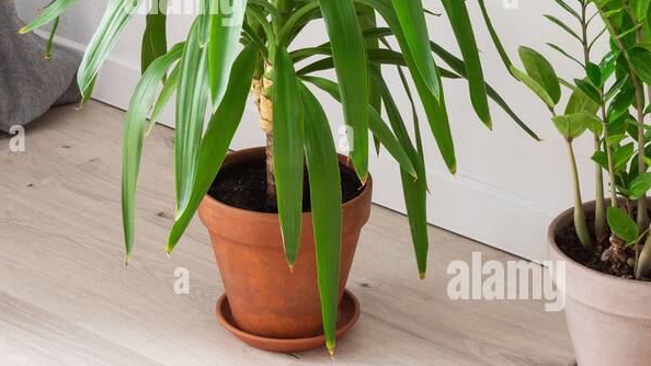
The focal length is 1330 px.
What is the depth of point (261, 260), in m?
1.878
